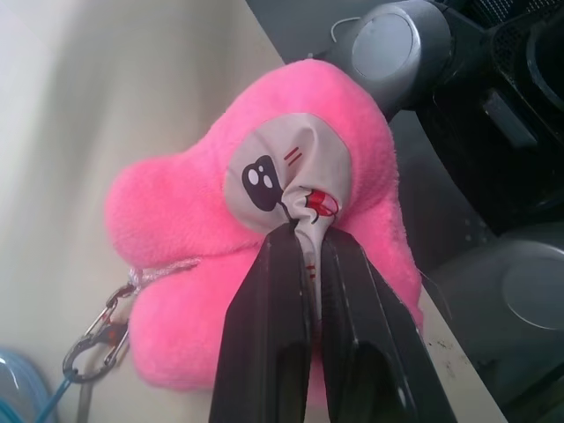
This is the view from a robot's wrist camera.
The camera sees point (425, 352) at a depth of 61 mm.
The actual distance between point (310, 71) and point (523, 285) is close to 280 mm.
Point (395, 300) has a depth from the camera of 69 mm.
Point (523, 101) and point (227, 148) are 249 mm apart.
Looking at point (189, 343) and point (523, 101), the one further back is point (523, 101).
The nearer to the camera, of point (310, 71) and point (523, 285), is point (310, 71).
